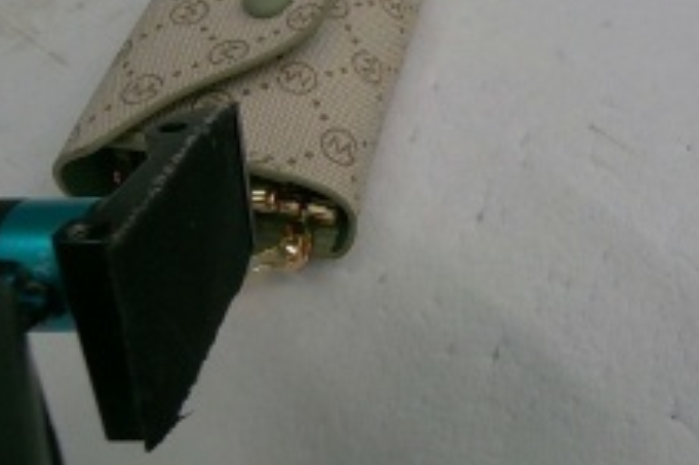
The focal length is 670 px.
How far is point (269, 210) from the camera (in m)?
0.139
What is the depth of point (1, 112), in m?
0.159
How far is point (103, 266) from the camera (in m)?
0.068
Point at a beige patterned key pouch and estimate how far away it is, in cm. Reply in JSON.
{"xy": [275, 23], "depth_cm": 14.3}
